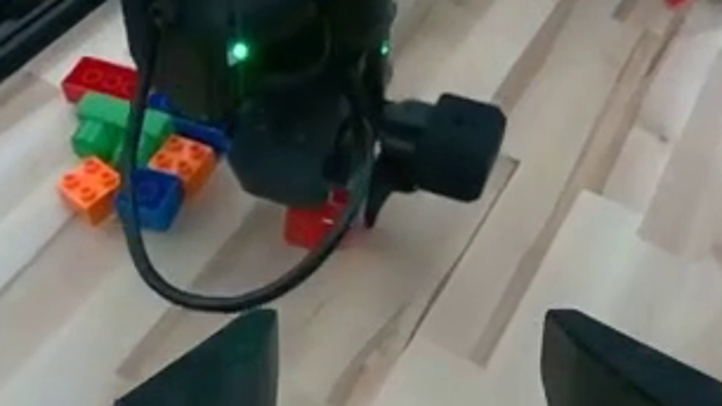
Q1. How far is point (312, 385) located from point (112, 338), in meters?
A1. ~0.119 meters

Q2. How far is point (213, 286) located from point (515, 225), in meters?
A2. ~0.194 meters

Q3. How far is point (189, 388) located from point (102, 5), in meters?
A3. ~0.597 meters

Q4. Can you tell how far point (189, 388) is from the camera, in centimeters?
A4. Maybe 7.9 centimeters.

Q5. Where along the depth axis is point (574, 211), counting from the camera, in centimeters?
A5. 50.1 centimeters.

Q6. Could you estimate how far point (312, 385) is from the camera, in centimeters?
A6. Its depth is about 42.1 centimeters.

